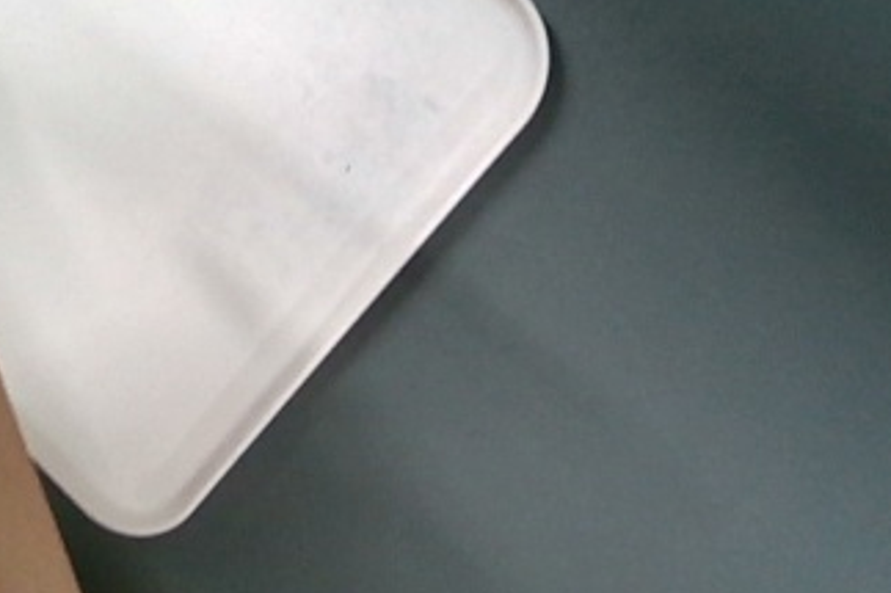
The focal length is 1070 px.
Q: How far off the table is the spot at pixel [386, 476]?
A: approximately 0.0cm
